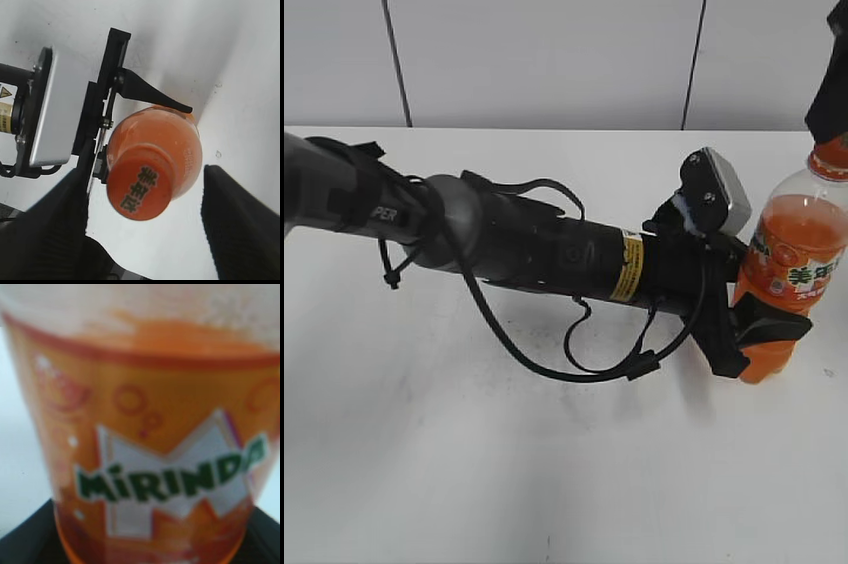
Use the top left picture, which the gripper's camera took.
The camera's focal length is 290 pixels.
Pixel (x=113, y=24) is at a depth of thirty-five centimetres.
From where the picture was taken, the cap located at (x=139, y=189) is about twelve centimetres away.
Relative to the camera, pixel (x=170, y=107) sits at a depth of twenty-six centimetres.
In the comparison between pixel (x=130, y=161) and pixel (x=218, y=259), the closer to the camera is pixel (x=218, y=259).
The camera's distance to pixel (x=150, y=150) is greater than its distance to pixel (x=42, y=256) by six centimetres.
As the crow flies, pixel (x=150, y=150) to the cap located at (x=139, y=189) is two centimetres.
